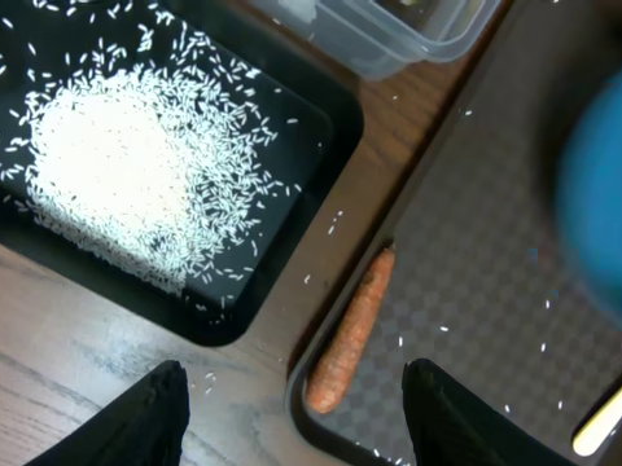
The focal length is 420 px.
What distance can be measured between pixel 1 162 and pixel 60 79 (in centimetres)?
6.6

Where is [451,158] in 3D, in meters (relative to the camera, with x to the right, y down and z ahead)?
(0.105, -0.056, 0.321)

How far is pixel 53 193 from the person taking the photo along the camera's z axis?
27.2cm

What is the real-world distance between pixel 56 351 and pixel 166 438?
0.25 meters

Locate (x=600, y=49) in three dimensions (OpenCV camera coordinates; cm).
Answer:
(22.7, -14.4, 33.7)

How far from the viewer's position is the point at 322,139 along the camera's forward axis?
302 mm

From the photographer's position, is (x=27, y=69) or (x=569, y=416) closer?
(x=27, y=69)

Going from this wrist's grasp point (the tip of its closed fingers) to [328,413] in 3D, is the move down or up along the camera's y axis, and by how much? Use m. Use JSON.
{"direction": "down", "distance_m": 0.105}

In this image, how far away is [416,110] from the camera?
316 mm

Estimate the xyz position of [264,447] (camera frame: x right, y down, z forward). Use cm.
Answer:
(-3.5, 16.4, 31.9)

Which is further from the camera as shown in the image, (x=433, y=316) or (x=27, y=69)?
(x=433, y=316)

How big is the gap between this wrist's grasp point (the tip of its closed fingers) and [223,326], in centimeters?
20.5

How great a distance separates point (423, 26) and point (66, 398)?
0.36 meters

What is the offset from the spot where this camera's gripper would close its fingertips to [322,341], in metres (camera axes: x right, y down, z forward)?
(0.013, 0.046, 0.218)

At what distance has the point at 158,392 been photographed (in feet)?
0.26

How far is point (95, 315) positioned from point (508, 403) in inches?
12.97

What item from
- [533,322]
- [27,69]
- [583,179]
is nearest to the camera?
[27,69]

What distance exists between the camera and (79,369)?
288mm

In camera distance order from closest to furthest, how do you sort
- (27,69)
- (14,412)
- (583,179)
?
(27,69), (14,412), (583,179)

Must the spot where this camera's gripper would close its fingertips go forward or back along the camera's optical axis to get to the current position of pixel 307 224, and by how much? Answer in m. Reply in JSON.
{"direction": "forward", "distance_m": 0.193}

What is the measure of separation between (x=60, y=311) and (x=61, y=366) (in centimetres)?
4.0

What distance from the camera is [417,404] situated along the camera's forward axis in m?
0.09

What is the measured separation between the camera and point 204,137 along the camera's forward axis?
0.29 metres

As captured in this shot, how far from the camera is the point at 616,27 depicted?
1.109 feet

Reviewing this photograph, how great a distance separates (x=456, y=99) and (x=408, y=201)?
0.09m

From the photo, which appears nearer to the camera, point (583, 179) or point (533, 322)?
point (583, 179)

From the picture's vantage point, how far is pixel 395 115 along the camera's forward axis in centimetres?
31.3
